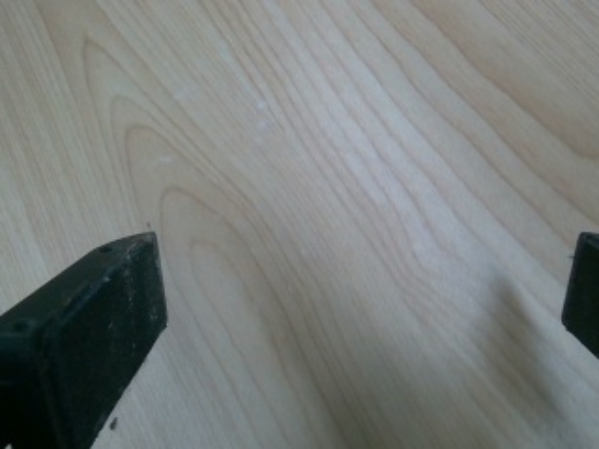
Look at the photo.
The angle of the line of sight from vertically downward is 19 degrees.
